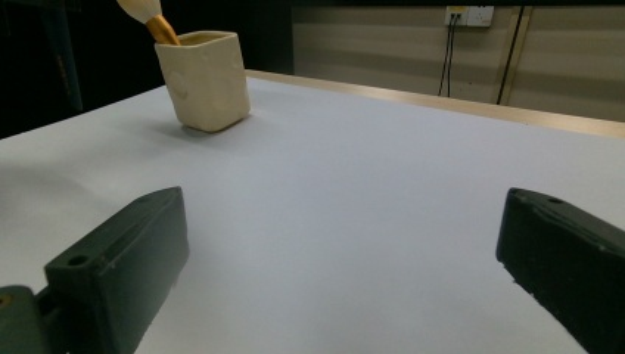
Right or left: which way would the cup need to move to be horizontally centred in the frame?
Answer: right
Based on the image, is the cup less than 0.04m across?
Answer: no
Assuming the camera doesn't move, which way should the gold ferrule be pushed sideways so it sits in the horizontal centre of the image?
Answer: right
